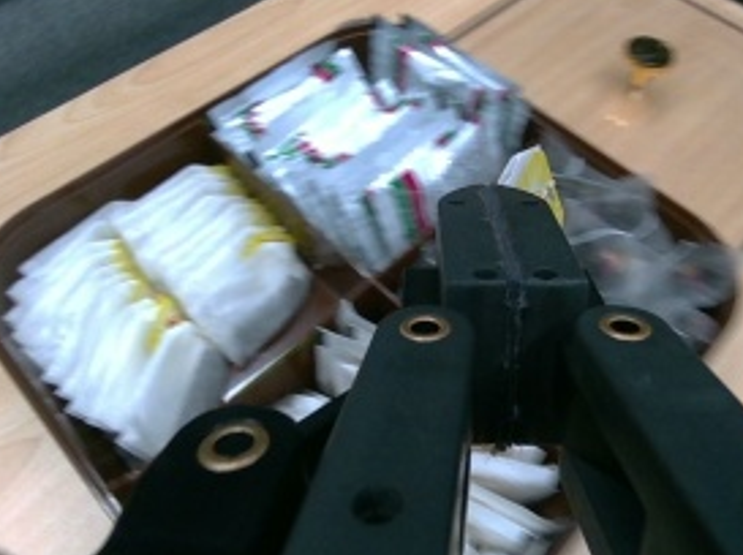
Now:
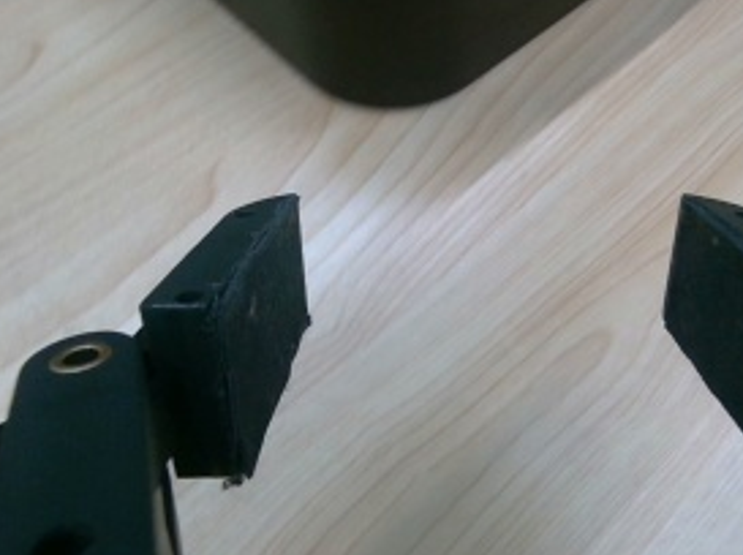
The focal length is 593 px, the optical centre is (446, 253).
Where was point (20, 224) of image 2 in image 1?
out of view
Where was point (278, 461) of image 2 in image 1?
out of view
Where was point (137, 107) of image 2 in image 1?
out of view
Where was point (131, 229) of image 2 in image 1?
out of view
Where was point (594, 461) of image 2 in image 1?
out of view
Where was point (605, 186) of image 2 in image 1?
out of view
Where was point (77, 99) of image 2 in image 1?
out of view
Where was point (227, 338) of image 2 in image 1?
on the gripper
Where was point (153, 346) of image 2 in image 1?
on the gripper
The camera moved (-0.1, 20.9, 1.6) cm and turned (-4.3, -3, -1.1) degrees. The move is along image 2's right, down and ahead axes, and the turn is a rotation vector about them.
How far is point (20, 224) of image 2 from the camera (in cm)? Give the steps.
Same point in image 1: out of view, so can't triangulate
Depth by eye ≈ 19.0 cm
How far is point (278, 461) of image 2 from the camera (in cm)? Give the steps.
Same point in image 1: out of view, so can't triangulate
Depth by eye ≈ 16.0 cm
